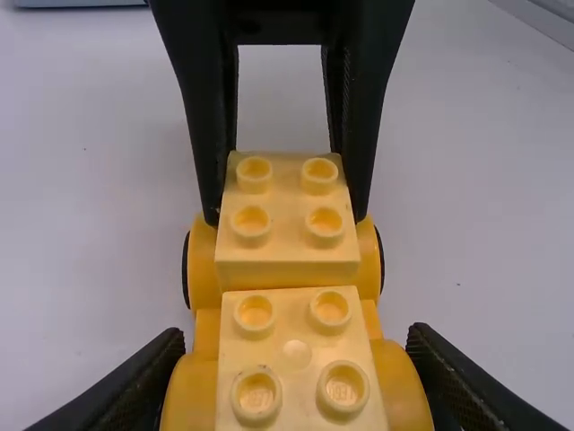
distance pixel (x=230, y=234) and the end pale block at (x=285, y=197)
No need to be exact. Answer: around 2 cm
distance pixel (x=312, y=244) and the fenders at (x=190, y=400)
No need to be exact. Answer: around 4 cm
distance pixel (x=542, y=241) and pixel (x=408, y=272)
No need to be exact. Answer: around 6 cm
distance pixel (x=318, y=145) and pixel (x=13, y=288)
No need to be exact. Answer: around 14 cm
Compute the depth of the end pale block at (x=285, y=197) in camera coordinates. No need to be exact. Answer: around 9 cm
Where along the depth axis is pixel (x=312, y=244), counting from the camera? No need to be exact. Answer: around 9 cm
